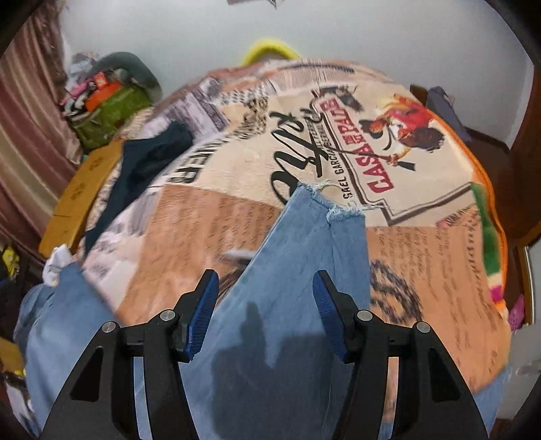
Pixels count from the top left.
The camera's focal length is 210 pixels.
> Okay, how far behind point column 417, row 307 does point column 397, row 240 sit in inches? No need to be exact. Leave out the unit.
2
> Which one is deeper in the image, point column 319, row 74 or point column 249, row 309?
point column 319, row 74
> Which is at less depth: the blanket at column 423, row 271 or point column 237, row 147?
blanket at column 423, row 271
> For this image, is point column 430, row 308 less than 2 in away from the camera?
nope
